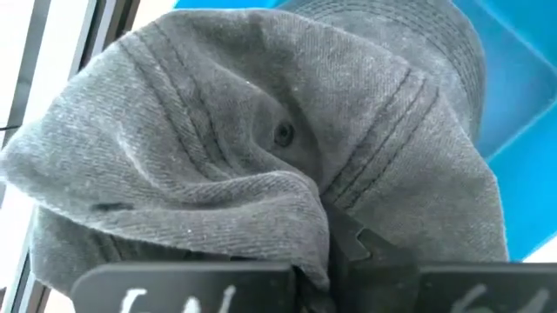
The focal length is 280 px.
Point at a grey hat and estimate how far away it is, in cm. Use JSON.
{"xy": [260, 130], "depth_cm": 8.9}
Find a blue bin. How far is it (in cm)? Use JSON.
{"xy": [522, 174], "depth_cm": 16.6}
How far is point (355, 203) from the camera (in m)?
0.100
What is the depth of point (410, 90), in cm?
9.1
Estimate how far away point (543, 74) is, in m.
0.155
